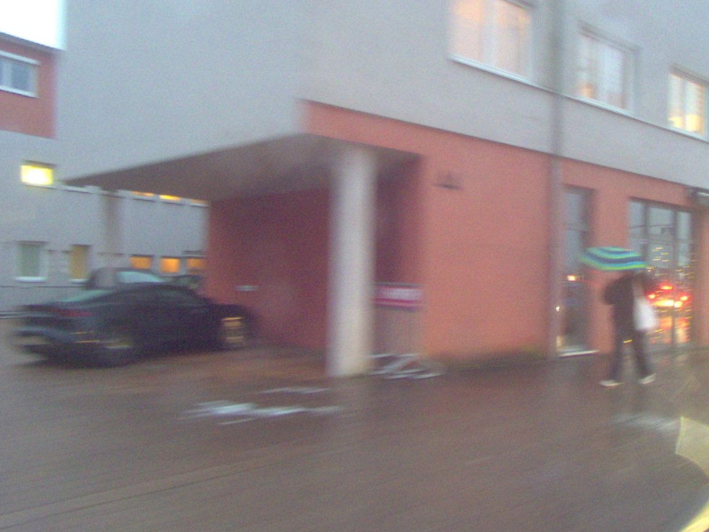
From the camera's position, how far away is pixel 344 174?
8349 mm

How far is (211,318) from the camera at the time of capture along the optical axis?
1118cm

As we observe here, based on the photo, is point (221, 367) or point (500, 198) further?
point (500, 198)

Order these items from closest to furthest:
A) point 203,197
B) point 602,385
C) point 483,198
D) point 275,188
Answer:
point 602,385 → point 483,198 → point 275,188 → point 203,197

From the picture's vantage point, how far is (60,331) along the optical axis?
9.34 metres

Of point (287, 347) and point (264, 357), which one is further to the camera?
point (287, 347)

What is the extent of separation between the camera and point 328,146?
8.58 meters

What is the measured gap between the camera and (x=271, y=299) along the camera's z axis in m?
13.0

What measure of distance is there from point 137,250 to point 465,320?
21.7m

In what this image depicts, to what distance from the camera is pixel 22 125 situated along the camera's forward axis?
24292 millimetres

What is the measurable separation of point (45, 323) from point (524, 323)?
722 cm

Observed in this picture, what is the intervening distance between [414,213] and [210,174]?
13.3 feet

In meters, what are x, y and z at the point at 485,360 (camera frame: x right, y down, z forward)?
(2.01, 1.39, 9.39)

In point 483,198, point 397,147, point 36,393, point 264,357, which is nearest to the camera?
point 36,393

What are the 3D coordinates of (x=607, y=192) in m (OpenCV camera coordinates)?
(4.63, -1.30, 11.22)

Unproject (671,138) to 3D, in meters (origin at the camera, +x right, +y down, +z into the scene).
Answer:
(6.40, -2.47, 12.31)

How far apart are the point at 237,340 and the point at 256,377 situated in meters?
3.66

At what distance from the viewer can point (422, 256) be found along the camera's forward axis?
8.82 meters

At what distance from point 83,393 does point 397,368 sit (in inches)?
155

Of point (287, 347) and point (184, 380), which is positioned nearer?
point (184, 380)

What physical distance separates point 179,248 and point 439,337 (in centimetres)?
2252

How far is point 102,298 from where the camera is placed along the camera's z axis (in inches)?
381

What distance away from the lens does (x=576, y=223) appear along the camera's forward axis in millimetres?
10912
